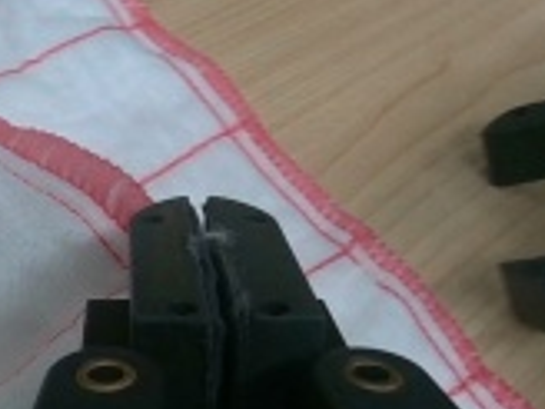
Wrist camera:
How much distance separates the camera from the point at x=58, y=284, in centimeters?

Somewhere near 15.4 cm.

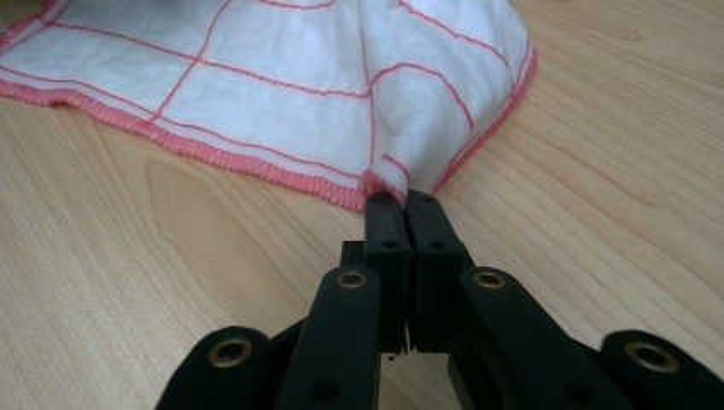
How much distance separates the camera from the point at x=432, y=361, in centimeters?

Somewhere near 11.3 cm.

